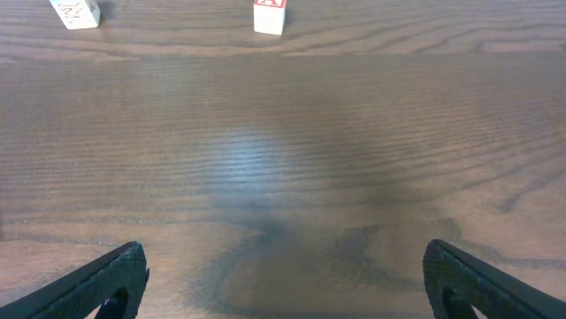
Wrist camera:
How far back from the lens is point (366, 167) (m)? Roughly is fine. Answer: 0.23 m
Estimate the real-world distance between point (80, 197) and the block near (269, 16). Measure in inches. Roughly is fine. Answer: 9 in
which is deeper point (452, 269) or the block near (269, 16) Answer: The block near (269, 16)
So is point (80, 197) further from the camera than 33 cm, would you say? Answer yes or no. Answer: No
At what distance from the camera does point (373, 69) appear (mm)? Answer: 286 mm
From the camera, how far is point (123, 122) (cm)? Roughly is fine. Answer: 23 cm
